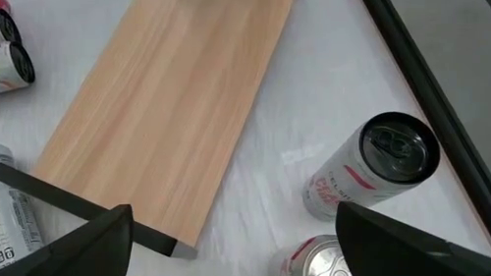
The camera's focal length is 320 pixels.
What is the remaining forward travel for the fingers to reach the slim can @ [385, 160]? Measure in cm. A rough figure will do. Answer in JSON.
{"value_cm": 11}

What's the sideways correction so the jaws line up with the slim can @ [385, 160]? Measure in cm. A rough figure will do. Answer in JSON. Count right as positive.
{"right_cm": 12}

